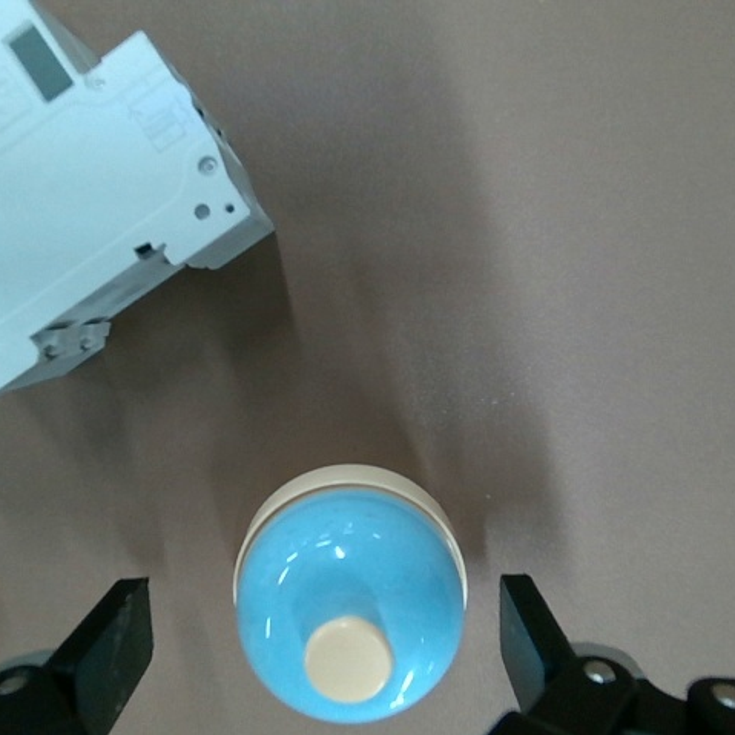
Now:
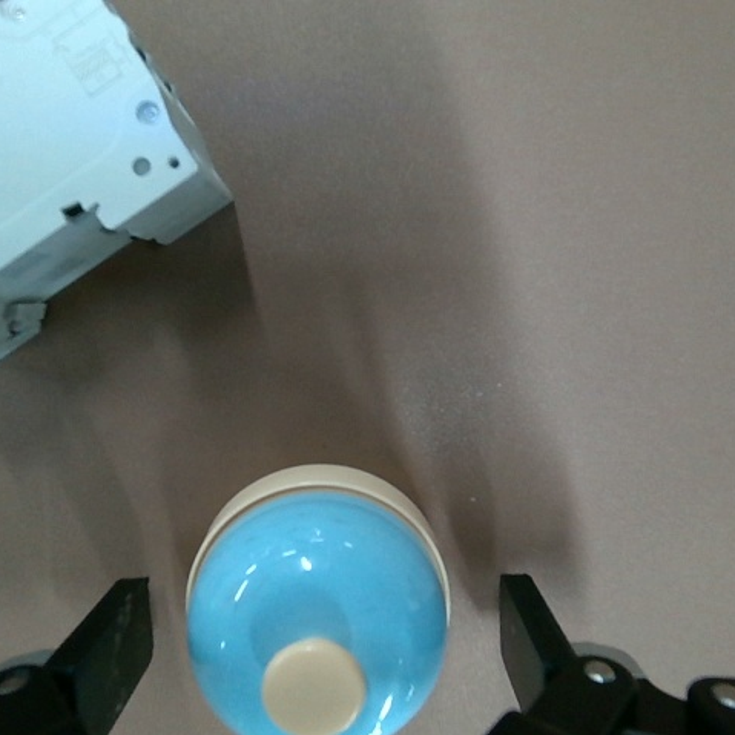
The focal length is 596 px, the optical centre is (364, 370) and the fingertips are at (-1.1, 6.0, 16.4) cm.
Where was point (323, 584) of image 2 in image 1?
[355, 569]
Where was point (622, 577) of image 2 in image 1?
[623, 568]
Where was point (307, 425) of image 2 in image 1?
[339, 429]
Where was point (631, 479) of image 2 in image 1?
[631, 478]
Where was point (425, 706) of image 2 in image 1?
[444, 679]
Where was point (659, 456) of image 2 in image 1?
[657, 457]
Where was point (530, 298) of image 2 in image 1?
[528, 294]
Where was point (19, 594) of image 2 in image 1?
[87, 575]
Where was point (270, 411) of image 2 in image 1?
[307, 417]
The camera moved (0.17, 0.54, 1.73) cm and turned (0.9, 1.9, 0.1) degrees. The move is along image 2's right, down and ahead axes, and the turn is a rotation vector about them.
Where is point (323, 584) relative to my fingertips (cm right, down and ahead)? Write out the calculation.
Match in image 1: (355, 569)
Lens distortion: small
With the camera's turn undone = (355, 569) rotated by (-0.9, -1.9, -0.1) degrees = (335, 580)
Shift in x = 335 - 323 = 12 px
Pixels from centre = 335 - 364 = -29 px
Depth = (focal length * move right - pixels from centre * move ahead) / shift = (596 * 0.17 - (-29) * 1.73) / 12 = (101.32 - (-50.17)) / 12 = 151.49 / 12 = 12.6 cm
Right of the camera = (x - centre x) * depth / focal length = (323 - 364) * 12.6 / 596 = -0.9 cm
Down from the camera = (y - centre y) * depth / focal length = (584 - 370) * 12.6 / 596 = 4.5 cm
From the fingertips = (right, down, depth) - fingertips = (-0.9, 4.5, 12.6) - (-1.1, 6.0, 16.4) = (0.2, -1.5, -3.8) cm
Would the fingertips close on that exact spot? no
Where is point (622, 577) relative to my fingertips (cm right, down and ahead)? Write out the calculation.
Match in image 1: (623, 568)
Lens distortion: small
With the camera's turn undone = (623, 568) rotated by (-0.9, -1.9, -0.1) degrees = (601, 575)
Shift in x = 601 - 622 = -21 px
Pixels from centre = 601 - 364 = 237 px
Depth = (focal length * move right - pixels from centre * move ahead) / shift = (596 * 0.17 - 237 * 1.73) / (-21) = (101.32 - 410.01) / (-21) = -308.69 / (-21) = 14.7 cm
Right of the camera = (x - centre x) * depth / focal length = (622 - 364) * 14.7 / 596 = 6.4 cm
Down from the camera = (y - centre y) * depth / focal length = (577 - 370) * 14.7 / 596 = 5.1 cm
From the fingertips = (right, down, depth) - fingertips = (6.4, 5.1, 14.7) - (-1.1, 6.0, 16.4) = (7.5, -0.9, -1.7) cm
Would the fingertips close on that exact spot? no
